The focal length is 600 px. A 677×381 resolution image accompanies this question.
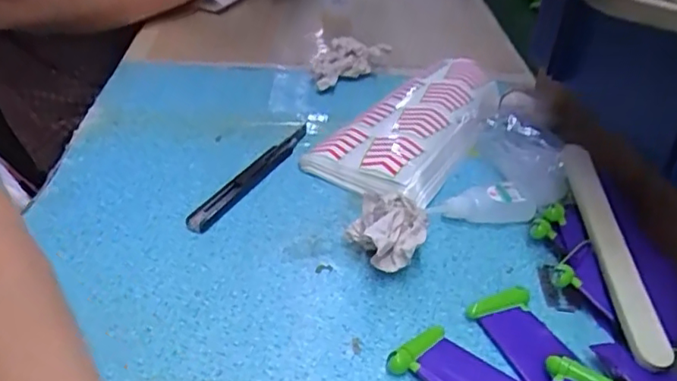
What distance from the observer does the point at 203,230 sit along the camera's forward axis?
0.409 m

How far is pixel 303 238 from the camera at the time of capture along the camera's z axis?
0.412 meters

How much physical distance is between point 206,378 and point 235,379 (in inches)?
0.60

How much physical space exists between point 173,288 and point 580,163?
0.992 feet

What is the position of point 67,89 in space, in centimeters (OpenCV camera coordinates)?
(-30.8, -11.5, 68.2)

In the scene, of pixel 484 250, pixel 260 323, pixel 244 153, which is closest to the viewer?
pixel 260 323

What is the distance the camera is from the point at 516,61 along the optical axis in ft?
1.984

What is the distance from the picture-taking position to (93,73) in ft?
2.219

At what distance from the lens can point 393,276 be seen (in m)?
0.386

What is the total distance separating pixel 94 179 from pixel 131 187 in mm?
29

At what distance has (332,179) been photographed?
462mm

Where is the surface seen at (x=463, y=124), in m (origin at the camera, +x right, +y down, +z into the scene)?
(0.103, -0.055, 0.497)

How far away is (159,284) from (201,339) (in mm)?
53

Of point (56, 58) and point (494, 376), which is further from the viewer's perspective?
point (56, 58)

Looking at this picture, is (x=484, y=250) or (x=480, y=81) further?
(x=480, y=81)

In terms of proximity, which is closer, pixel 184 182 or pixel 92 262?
pixel 92 262

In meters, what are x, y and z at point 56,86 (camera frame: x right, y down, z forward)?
(-0.322, -0.119, 0.685)

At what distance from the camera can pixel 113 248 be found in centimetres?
39.0

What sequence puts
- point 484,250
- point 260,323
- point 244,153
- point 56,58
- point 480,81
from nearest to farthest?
point 260,323 < point 484,250 < point 244,153 < point 480,81 < point 56,58

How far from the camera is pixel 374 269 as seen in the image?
384 millimetres

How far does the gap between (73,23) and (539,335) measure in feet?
1.981

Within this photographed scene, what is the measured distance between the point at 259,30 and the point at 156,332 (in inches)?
17.26

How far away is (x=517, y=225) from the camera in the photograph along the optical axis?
43.8cm
